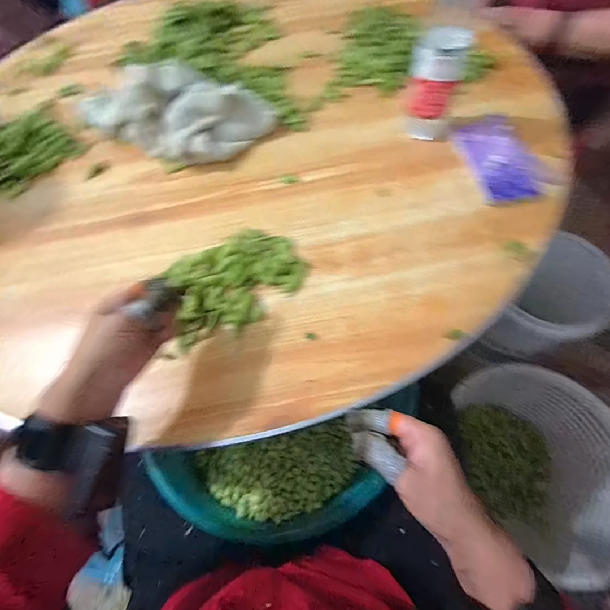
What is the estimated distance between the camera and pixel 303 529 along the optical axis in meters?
0.412

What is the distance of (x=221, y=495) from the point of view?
464 millimetres

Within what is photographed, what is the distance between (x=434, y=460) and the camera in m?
0.259

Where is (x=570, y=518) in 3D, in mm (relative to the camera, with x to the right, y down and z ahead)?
(658, 528, 799)

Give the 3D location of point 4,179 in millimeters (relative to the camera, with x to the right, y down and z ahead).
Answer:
(-510, -213, 548)

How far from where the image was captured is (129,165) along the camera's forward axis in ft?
1.814

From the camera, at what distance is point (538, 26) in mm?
705

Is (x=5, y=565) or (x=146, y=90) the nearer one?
(x=5, y=565)

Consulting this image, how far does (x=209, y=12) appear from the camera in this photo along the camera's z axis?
725 millimetres

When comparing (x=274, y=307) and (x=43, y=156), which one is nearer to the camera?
(x=274, y=307)

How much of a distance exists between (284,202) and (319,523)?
1.445 feet

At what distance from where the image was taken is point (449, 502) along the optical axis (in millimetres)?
243

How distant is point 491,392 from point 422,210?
787 millimetres

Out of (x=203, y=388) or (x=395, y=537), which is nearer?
(x=203, y=388)

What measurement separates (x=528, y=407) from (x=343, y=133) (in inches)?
35.48

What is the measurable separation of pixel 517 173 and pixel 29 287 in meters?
0.700

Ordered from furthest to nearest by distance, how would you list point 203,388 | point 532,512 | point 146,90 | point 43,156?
point 532,512, point 43,156, point 146,90, point 203,388

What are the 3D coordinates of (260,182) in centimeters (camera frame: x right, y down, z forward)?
(-7.0, -19.1, 50.4)

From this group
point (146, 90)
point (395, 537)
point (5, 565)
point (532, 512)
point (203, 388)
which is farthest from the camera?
point (532, 512)

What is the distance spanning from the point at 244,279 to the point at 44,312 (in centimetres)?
30.6

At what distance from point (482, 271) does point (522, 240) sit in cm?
7.2

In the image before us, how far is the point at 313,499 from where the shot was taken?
449 millimetres

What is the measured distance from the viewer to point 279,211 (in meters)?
0.472
